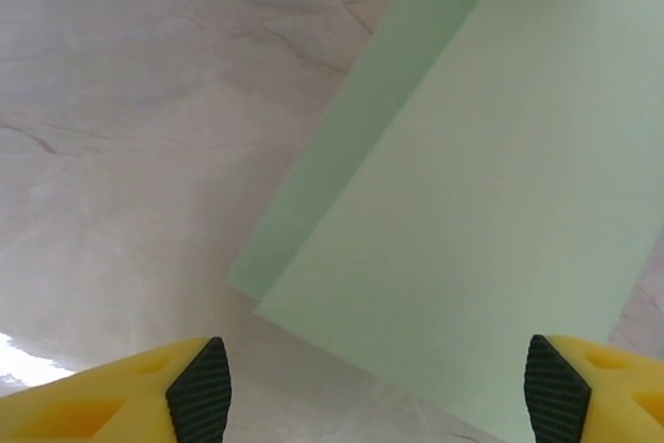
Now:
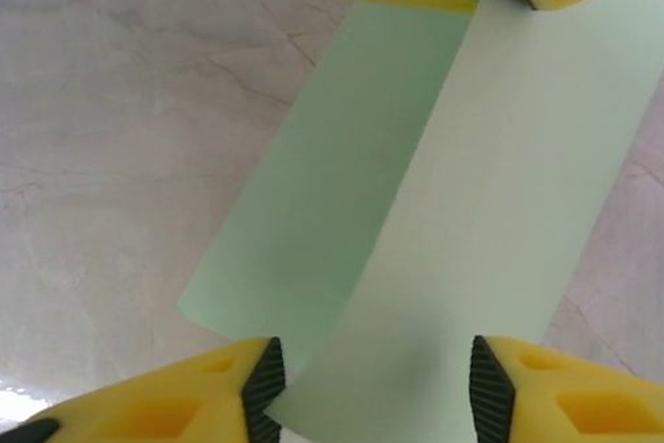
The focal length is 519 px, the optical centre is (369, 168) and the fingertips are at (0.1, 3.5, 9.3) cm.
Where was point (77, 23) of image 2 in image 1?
out of view
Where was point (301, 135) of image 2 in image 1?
[355, 104]
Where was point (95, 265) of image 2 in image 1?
[148, 231]
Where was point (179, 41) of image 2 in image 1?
[234, 7]
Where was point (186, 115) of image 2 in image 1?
[240, 82]
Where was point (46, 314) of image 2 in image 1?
[100, 278]
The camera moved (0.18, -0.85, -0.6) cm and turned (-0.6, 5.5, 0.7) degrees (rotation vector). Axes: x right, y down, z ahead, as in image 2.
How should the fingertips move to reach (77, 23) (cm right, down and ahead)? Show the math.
Match in image 1: out of view, so can't triangulate
Depth ≈ 11.9 cm
Right of the camera = (x - centre x) * depth / focal length = (77 - 369) * 11.9 / 519 = -6.7 cm
Down from the camera = (y - centre y) * depth / focal length = (23 - 168) * 11.9 / 519 = -3.3 cm
Offset = (right, down, depth) - fingertips = (-6.7, -3.3, 11.9) - (0.1, 3.5, 9.3) = (-6.8, -6.8, 2.6) cm
Is that point where the fingertips would close? no
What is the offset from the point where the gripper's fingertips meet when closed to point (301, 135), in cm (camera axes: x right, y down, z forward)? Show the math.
Match in image 1: (355, 104)
Lens distortion: small
With the camera's turn undone = (355, 104) rotated by (0.6, -5.5, -0.7) degrees = (304, 98)
Parallax in y = 98 - 135 = -37 px
Pixels from centre = 98 - 168 = -70 px
Depth = (focal length * move down - pixels from centre * move ahead) / parallax = (519 * (-0.85) - (-70) * (-0.6)) / (-37) = (-441.15 - 42) / (-37) = -483.15 / (-37) = 13.1 cm
Right of the camera = (x - centre x) * depth / focal length = (301 - 369) * 13.1 / 519 = -1.7 cm
Down from the camera = (y - centre y) * depth / focal length = (135 - 168) * 13.1 / 519 = -0.8 cm
Offset = (right, down, depth) - fingertips = (-1.7, -0.8, 13.1) - (0.1, 3.5, 9.3) = (-1.8, -4.3, 3.8) cm
Is that point where the fingertips would close? no
